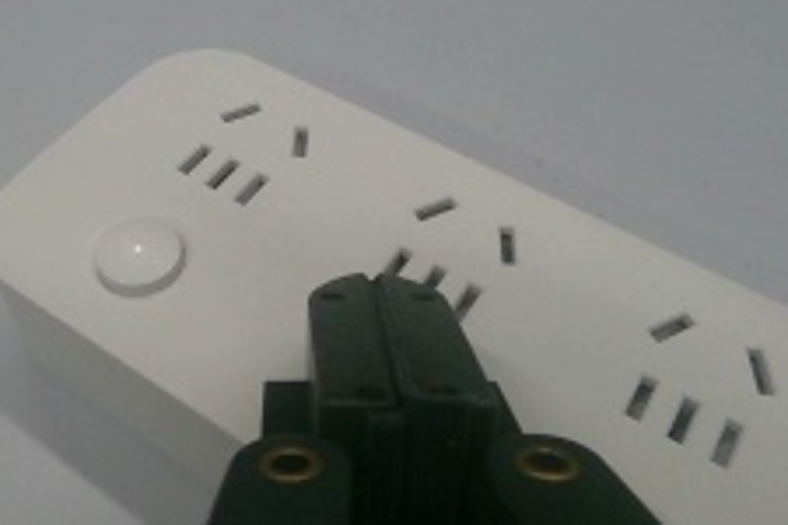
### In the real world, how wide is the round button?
roughly 14 mm

